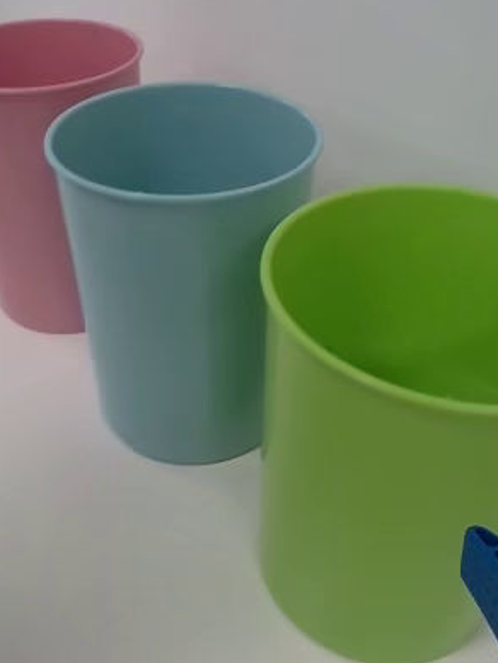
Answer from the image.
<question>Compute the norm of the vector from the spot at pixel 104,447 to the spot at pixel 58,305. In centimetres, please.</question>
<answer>14.7</answer>
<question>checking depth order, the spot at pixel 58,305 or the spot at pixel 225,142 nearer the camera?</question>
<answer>spot at pixel 225,142</answer>
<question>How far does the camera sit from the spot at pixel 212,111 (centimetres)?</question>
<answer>47.7</answer>
